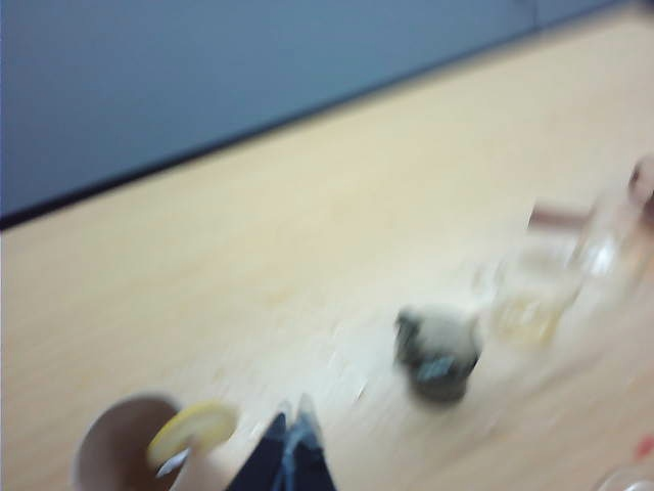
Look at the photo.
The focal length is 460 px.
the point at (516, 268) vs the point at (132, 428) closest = the point at (132, 428)
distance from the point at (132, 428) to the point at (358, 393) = 17.5 cm
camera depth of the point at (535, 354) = 39.9 cm
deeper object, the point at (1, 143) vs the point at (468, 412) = the point at (1, 143)
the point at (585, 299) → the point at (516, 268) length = 6.6 cm
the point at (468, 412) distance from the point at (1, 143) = 71.0 cm
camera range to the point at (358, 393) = 39.2 cm
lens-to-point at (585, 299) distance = 43.3 cm
